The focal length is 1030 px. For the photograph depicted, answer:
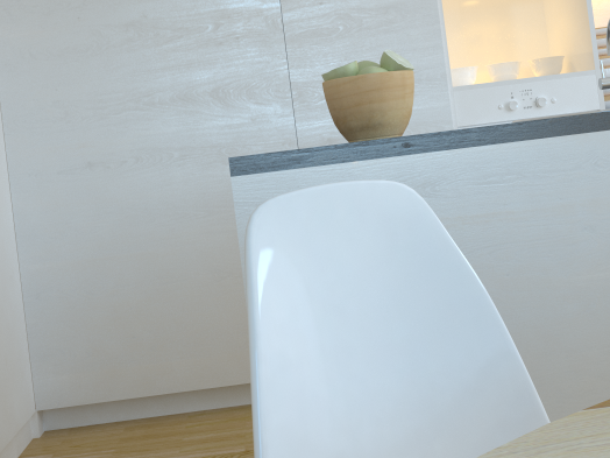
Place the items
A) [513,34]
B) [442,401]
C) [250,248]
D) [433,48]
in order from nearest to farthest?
1. [250,248]
2. [442,401]
3. [433,48]
4. [513,34]

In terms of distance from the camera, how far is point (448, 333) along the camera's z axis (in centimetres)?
129

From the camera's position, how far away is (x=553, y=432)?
743 millimetres

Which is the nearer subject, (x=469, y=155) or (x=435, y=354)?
(x=435, y=354)

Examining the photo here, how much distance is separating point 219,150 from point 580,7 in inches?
60.4

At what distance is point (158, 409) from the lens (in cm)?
405

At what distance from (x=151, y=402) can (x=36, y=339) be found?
0.51 meters

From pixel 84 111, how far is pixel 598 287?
7.54ft

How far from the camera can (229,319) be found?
3.95 meters

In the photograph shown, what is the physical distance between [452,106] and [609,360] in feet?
6.31

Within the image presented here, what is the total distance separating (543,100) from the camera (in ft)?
13.0

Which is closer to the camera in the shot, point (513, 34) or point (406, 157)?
point (406, 157)

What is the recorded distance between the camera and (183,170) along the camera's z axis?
3901mm

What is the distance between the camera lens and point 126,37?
385 centimetres

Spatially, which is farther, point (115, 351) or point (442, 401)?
point (115, 351)

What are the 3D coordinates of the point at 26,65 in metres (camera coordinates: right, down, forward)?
(-1.06, -0.62, 3.84)

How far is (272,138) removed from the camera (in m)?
3.91

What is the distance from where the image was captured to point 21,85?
12.6ft

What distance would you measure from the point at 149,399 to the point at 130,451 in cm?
46

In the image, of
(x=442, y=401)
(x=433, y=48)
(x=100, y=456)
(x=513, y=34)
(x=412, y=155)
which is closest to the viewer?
(x=442, y=401)

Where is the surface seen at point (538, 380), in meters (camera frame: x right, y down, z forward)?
(0.48, 0.31, 2.18)

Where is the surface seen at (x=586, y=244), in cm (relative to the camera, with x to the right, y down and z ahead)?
(58, 3, 216)

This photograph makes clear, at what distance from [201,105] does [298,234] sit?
8.96 ft
